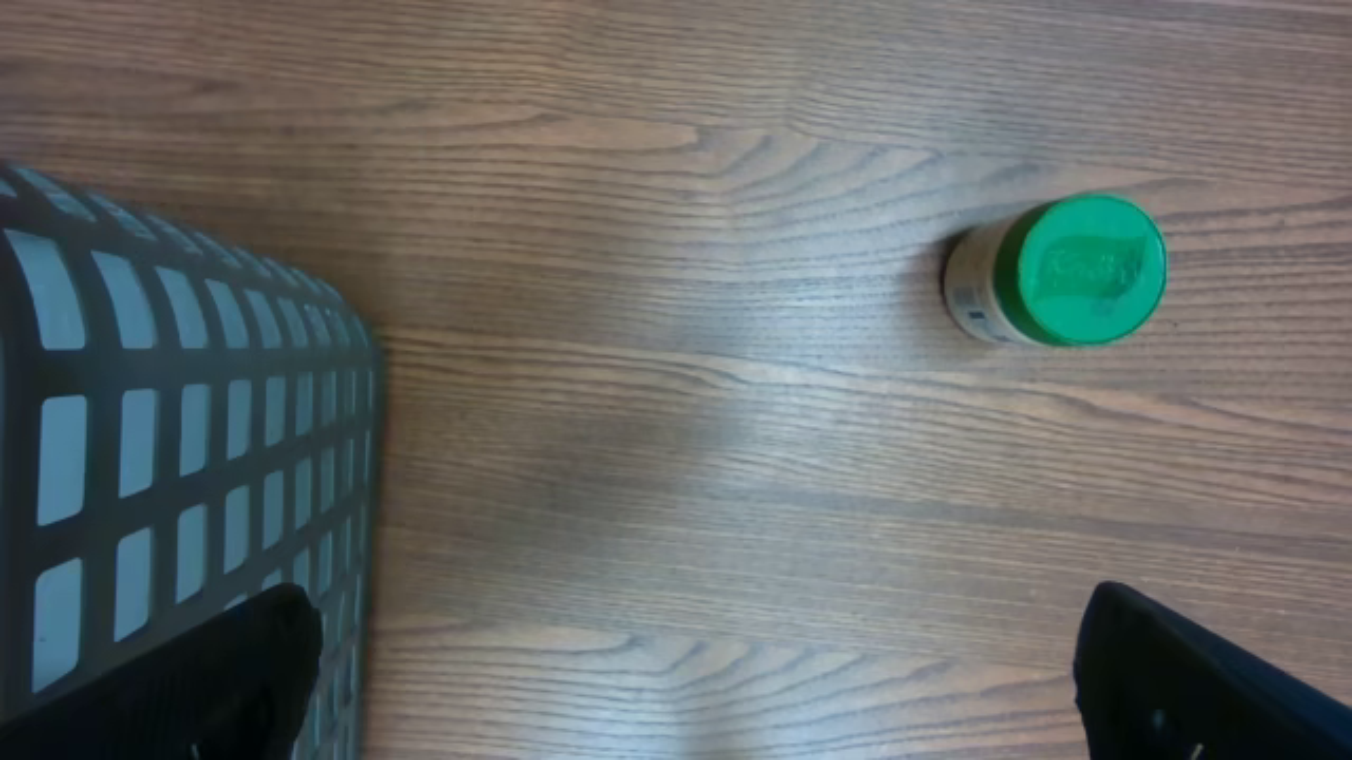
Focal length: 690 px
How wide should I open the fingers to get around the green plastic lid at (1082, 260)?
About 2.7 inches
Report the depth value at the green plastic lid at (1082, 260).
About 11.5 inches
